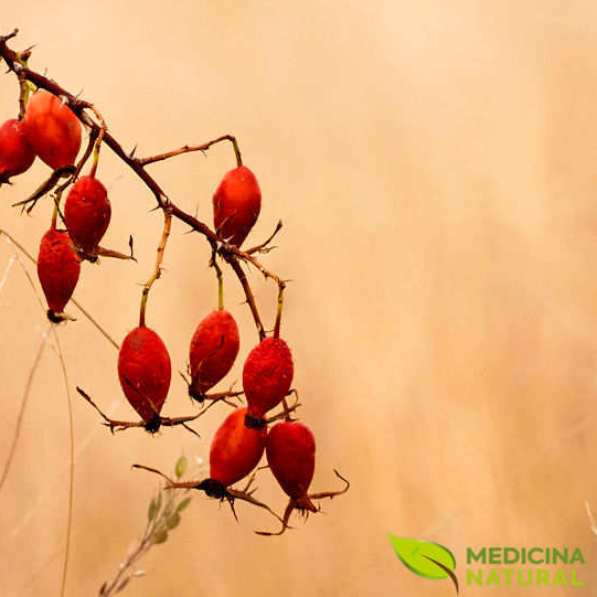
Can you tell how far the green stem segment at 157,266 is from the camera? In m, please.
0.259 m.

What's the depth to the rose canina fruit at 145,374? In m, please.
0.267 m.

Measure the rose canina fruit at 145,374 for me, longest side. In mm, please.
19 mm.

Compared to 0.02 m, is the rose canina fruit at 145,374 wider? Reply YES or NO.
NO.

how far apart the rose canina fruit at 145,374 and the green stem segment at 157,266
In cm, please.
2.1 cm.

